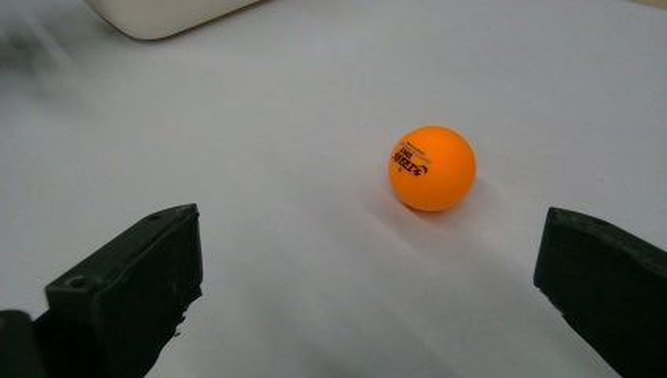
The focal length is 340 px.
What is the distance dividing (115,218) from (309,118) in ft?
0.400

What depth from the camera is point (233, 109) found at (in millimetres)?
230

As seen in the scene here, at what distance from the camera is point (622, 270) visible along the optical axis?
2.60 inches

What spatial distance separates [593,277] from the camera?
7.2cm

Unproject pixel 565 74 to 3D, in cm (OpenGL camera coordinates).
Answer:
(16.1, 7.9, -23.5)

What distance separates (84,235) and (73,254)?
11 millimetres

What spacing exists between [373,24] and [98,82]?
0.229 m

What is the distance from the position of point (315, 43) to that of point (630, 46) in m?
0.237

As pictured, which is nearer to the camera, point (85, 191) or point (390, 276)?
point (390, 276)

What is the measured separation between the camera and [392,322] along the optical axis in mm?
134

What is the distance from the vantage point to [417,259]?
0.151 m

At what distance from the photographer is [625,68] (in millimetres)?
235

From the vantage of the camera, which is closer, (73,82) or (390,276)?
(390,276)

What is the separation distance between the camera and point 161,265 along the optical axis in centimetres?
6.2

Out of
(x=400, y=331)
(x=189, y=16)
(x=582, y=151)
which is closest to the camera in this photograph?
(x=400, y=331)

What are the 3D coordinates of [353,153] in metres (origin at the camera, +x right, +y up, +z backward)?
(0.012, 0.020, -0.196)

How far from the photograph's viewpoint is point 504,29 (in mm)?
283

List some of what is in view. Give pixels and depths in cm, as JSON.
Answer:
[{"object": "ball", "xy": [431, 167], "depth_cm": 14.4}]
